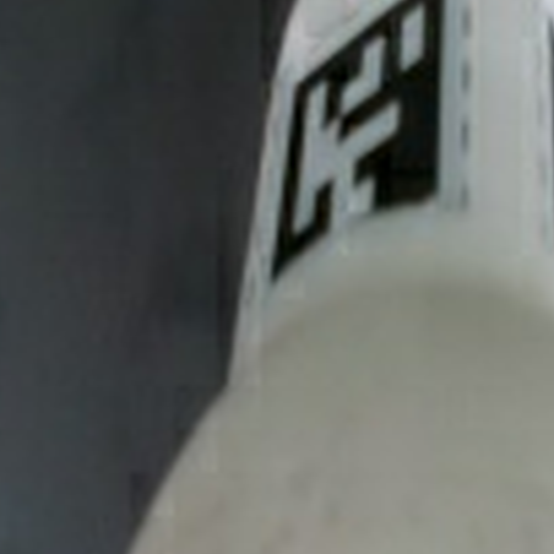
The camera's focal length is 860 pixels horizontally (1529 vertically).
Along the viewing direction, how far away is the spot at pixel (171, 219)? Roughly is fine.
18cm
Straight-line distance, the spot at pixel (13, 306) to the spot at pixel (149, 323)? Roughly is fine.
3cm
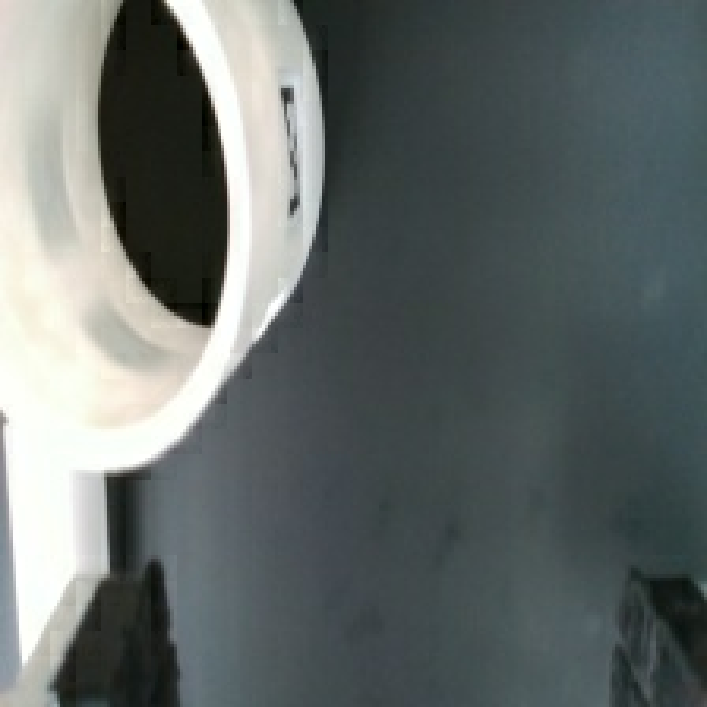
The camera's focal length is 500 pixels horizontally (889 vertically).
Along the viewing direction, how far away is the spot at pixel (509, 525)? Roughly is fine.
22cm
Straight-line distance, the spot at pixel (355, 361) to the spot at pixel (654, 374)? Roughly is fine.
13cm
